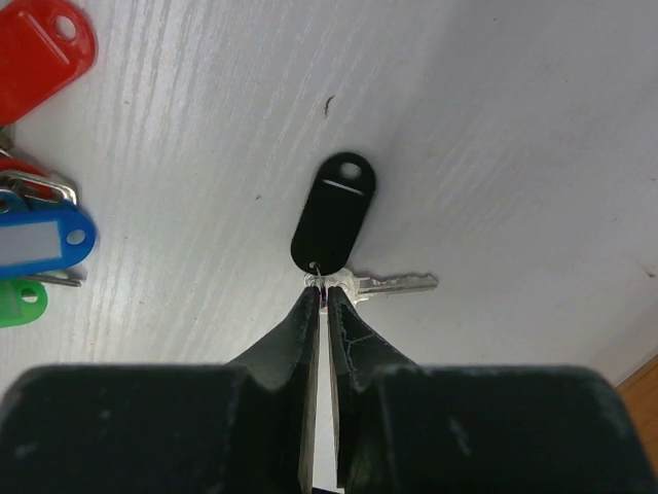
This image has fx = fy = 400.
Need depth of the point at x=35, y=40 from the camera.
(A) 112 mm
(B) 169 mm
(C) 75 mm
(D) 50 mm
A
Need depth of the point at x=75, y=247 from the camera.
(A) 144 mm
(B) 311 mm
A
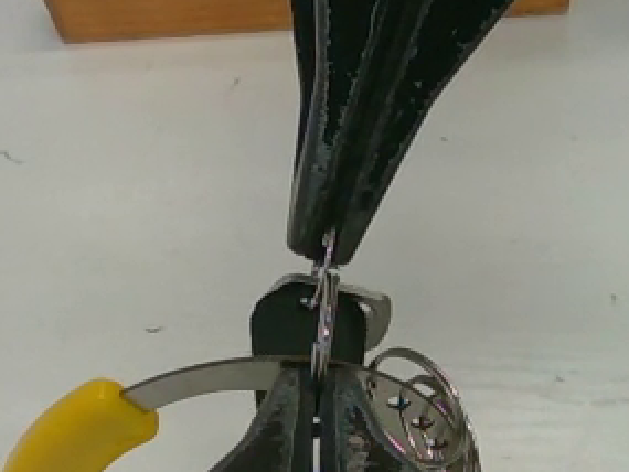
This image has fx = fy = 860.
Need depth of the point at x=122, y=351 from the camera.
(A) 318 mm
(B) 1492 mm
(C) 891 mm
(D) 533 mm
A
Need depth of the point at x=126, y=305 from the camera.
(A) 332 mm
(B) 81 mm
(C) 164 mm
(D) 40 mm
A
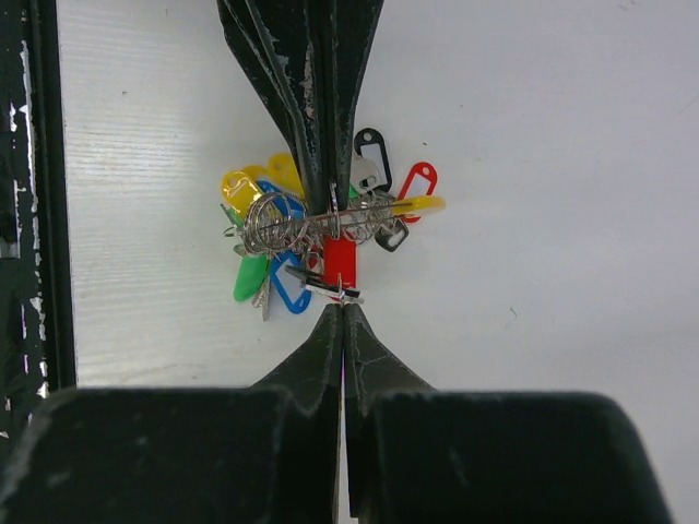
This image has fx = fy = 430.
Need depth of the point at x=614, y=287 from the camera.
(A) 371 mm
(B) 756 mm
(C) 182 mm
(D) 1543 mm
A
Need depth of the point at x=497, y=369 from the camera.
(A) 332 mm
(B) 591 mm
A
